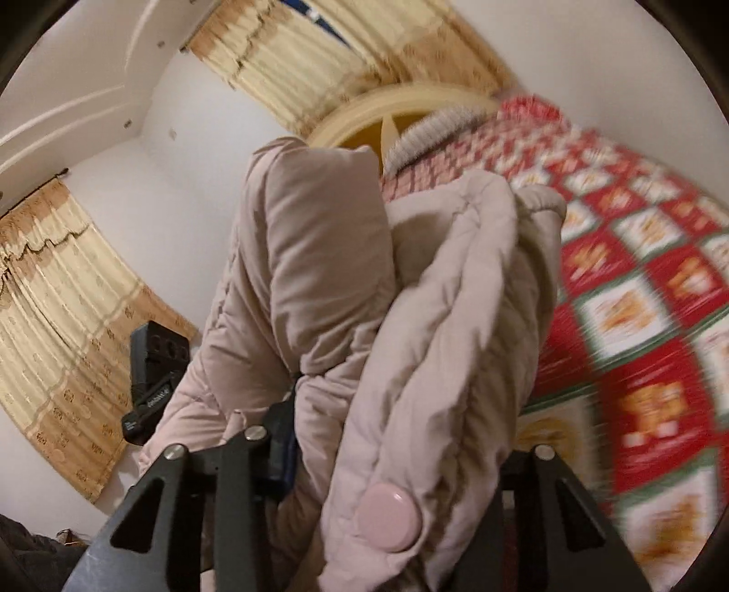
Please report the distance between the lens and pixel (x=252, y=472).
Looks like 6.1 centimeters.

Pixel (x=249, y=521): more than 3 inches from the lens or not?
no

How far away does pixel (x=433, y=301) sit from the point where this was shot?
It's roughly 7.6 centimeters from the lens.

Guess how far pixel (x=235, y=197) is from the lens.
I'd estimate 203.4 centimeters.

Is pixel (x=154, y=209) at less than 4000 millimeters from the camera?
yes

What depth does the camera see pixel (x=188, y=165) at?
That's 184.3 centimeters.

